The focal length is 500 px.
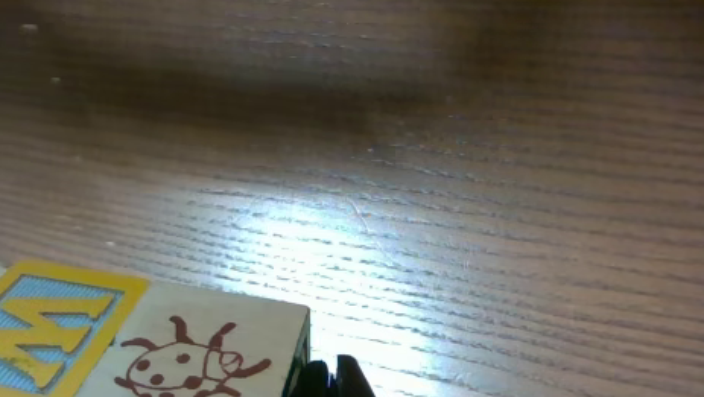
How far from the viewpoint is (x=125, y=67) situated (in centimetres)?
15.2

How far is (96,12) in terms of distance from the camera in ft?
0.488

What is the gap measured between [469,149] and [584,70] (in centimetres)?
3.5

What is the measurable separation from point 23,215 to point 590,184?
189 millimetres

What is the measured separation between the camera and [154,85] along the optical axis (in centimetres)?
15.2

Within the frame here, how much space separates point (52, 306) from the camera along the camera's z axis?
9.3cm

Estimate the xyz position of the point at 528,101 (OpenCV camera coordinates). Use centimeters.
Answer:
(4.7, -2.6, 13.7)

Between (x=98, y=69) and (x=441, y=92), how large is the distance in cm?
10.7

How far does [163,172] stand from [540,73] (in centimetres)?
11.7

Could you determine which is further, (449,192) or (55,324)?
(449,192)

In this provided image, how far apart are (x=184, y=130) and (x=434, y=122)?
0.077m

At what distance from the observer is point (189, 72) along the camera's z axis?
0.149 meters

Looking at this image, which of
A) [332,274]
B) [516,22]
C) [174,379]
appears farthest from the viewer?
[332,274]

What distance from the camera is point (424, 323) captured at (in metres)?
0.158

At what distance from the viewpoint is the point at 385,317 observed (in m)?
0.160

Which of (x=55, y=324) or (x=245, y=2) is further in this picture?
(x=245, y=2)

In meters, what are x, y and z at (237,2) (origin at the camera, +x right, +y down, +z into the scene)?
(-0.033, -0.056, 0.142)

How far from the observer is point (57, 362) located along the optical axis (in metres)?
0.082

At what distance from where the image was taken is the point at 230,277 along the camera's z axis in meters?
0.165

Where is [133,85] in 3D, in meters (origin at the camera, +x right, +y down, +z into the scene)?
(-0.069, -0.036, 0.153)

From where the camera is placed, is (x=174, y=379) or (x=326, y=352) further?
(x=326, y=352)

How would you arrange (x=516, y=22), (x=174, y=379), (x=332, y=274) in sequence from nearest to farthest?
(x=174, y=379), (x=516, y=22), (x=332, y=274)

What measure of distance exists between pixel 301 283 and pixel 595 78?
4.06 inches
